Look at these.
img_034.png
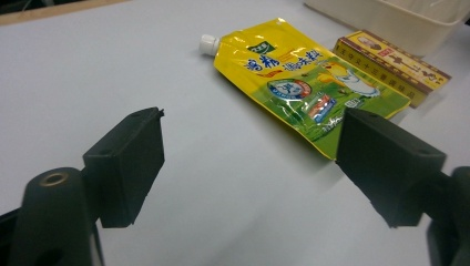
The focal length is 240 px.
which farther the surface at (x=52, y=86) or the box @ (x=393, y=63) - the box @ (x=393, y=63)
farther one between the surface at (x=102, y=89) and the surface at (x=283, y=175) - the surface at (x=102, y=89)
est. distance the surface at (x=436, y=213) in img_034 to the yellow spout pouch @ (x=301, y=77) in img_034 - 20 centimetres
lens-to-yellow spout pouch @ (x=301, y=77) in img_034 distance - 25 centimetres
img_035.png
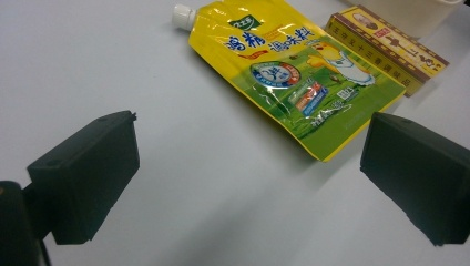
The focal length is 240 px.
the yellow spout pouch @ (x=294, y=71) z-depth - 20 centimetres
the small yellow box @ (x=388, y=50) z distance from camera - 25 centimetres
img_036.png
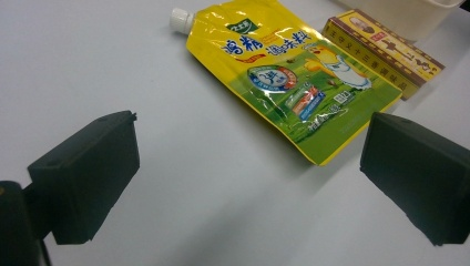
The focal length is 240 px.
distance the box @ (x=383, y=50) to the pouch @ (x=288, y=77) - 13 centimetres
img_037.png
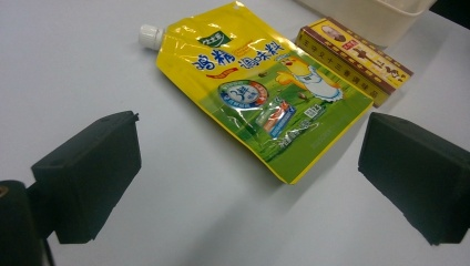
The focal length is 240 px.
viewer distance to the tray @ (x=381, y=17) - 29 centimetres
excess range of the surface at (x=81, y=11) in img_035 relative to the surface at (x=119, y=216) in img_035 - 10 centimetres
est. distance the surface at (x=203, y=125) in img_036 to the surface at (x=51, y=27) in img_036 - 17 centimetres
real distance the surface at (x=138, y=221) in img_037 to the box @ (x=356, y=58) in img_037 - 26 centimetres
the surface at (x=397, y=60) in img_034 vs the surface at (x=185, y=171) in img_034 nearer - the surface at (x=185, y=171) in img_034
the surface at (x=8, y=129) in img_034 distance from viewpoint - 19 centimetres
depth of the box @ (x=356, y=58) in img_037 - 26 centimetres
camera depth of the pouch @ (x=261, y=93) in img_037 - 20 centimetres
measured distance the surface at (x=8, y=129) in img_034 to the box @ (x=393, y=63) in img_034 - 38 centimetres
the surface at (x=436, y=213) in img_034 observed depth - 7 centimetres
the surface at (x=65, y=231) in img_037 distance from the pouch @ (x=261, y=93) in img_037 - 16 centimetres
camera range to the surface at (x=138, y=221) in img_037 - 15 centimetres
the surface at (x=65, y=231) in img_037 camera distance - 6 centimetres
